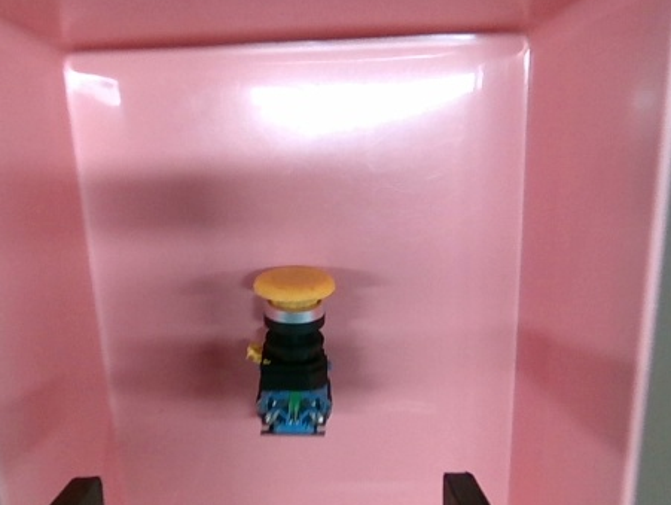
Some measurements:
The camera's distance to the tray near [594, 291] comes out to 23.3 cm.
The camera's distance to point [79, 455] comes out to 26.4 cm.
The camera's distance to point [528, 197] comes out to 28.1 cm.
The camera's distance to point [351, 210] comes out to 28.5 cm.
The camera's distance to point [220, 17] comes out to 22.5 cm.
